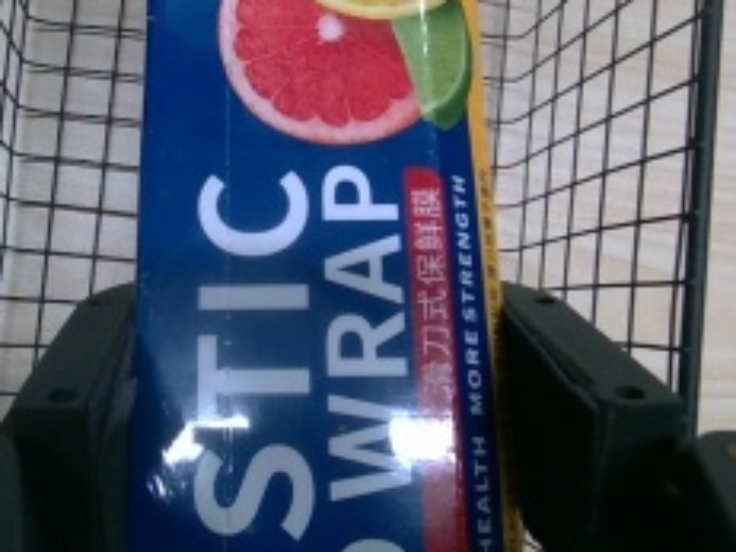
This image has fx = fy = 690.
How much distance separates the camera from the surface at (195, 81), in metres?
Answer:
0.079 metres
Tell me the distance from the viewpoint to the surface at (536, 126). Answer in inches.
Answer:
8.9 inches
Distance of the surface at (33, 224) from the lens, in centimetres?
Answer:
17.9 centimetres
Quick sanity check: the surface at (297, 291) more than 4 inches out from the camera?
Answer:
No
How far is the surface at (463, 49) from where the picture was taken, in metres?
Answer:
0.089 metres
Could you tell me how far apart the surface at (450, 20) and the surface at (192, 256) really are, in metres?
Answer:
0.045 metres
